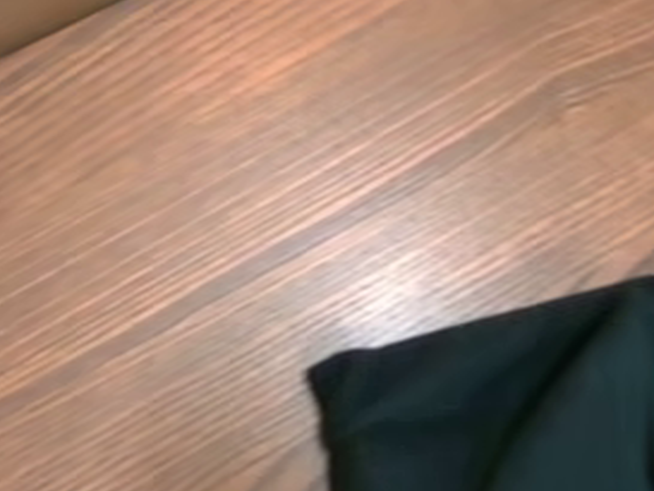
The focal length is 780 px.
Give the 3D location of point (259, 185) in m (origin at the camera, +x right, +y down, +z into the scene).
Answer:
(-0.034, -0.031, 0.415)

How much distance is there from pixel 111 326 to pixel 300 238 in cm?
10.5

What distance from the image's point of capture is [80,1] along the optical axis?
43.3 centimetres

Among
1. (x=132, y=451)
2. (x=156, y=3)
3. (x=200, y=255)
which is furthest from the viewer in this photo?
(x=156, y=3)

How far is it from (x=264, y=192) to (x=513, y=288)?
0.139 m

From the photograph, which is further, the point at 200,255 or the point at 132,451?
the point at 200,255

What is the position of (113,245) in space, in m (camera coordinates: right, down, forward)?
(-0.108, 0.001, 0.408)

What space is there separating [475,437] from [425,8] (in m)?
0.237

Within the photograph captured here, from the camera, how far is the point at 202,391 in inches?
15.25

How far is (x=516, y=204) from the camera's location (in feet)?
1.348

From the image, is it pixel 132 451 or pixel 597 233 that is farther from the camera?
pixel 597 233

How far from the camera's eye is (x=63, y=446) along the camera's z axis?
1.251ft

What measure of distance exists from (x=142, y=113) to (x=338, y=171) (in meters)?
0.109

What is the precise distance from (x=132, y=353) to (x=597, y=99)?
0.283 meters

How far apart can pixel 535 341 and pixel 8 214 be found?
0.904 feet

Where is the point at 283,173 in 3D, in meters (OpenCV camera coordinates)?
(-0.022, -0.037, 0.417)

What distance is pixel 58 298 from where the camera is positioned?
0.401 m

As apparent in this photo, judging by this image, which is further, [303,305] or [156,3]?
[156,3]

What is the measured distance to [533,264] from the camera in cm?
40.3

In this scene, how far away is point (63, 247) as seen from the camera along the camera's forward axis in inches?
16.04

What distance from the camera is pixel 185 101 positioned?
16.83 inches

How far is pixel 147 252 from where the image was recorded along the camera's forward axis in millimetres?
406

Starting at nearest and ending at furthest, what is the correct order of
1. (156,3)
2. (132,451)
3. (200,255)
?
(132,451) < (200,255) < (156,3)
